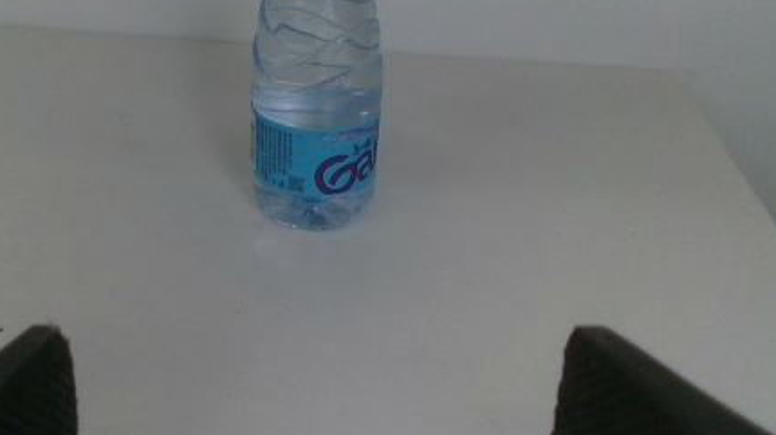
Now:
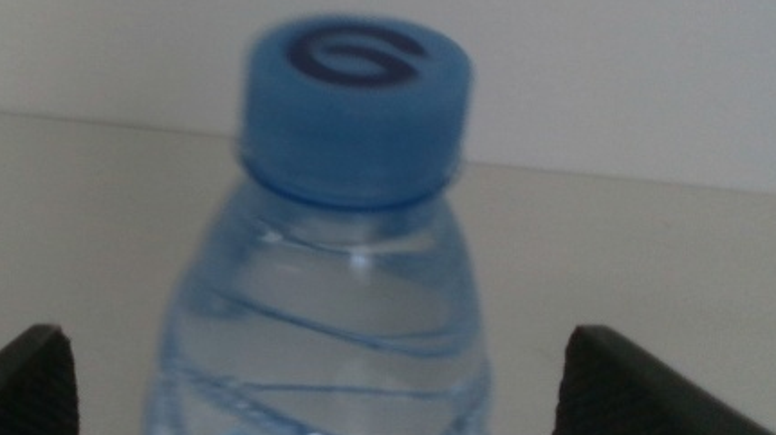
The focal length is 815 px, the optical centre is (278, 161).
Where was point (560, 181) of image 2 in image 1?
[474, 61]
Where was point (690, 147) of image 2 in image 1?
[550, 37]
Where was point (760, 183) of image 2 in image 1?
[596, 59]
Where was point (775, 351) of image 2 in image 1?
[580, 125]
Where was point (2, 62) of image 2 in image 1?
out of view
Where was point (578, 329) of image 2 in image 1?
on the gripper
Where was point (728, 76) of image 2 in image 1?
out of view
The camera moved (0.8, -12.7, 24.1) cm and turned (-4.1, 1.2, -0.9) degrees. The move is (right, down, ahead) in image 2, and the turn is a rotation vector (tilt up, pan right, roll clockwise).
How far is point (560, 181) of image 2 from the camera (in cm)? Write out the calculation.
Match in image 1: (474, 61)
Lens distortion: small
With the camera's turn undone = (474, 61) rotated by (4.1, -1.2, 0.9) degrees = (460, 5)
Parallax in y = 5 - 181 = -176 px
Pixels from centre = 5 - 161 = -156 px
Depth = (focal length × move down - pixels from centre × move ahead) / parallax = (815 × (-12.7) - (-156) × 24.1) / (-176) = (-10350.5 - (-3759.6)) / (-176) = -6590.9 / (-176) = 37.4 cm
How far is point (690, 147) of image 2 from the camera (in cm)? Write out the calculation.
Match in image 1: (550, 37)
Lens distortion: small
With the camera's turn undone = (550, 37) rotated by (4.1, -1.2, 0.9) degrees = (537, -18)
Parallax in y = -18 - 147 = -165 px
Pixels from centre = -18 - 161 = -179 px
Depth = (focal length × move down - pixels from centre × move ahead) / parallax = (815 × (-12.7) - (-179) × 24.1) / (-165) = (-10350.5 - (-4313.9)) / (-165) = -6036.6 / (-165) = 36.6 cm
